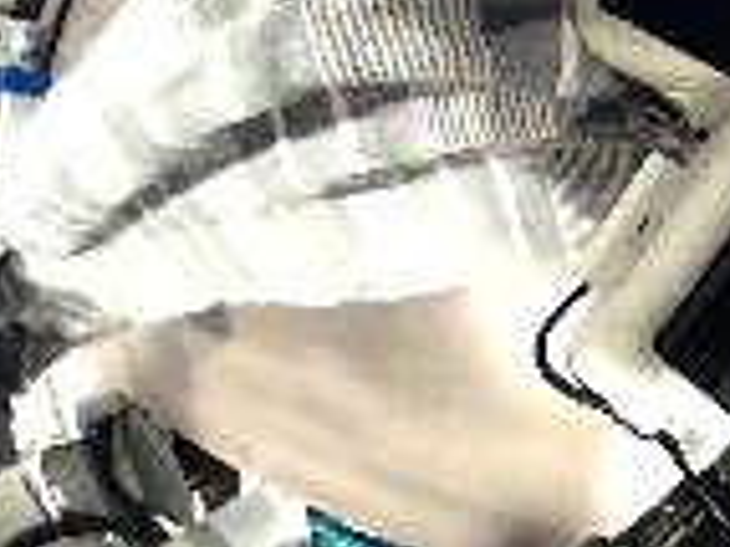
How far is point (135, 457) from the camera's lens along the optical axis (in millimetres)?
1479

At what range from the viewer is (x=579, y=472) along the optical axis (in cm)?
22.0

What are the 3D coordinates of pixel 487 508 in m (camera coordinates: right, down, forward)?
(0.092, 0.188, 0.261)

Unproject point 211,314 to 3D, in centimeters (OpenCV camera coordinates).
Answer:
(-17.0, 4.1, 42.3)

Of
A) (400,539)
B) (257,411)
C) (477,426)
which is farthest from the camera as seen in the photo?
(257,411)

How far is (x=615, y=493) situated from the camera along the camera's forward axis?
0.671 ft

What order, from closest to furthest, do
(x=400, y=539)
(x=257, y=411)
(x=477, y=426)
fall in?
(x=477, y=426) → (x=400, y=539) → (x=257, y=411)

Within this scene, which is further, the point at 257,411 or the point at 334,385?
the point at 257,411

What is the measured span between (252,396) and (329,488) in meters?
0.126

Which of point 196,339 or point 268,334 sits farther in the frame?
point 196,339

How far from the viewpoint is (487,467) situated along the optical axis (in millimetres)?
260

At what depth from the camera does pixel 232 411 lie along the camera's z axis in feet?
1.395

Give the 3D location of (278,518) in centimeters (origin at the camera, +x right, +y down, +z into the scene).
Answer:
(-14.1, 34.3, 49.2)

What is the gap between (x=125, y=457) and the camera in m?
1.480

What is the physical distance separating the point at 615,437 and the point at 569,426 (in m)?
0.033

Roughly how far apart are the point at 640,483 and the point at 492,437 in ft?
0.377

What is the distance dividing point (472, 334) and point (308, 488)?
0.835 ft

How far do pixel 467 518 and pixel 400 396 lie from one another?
12.1 centimetres

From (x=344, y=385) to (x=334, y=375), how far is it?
0.013m

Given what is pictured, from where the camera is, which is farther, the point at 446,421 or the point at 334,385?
the point at 334,385

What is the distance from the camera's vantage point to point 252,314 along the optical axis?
1.260 ft

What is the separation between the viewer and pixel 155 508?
145.5 cm

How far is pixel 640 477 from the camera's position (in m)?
0.195
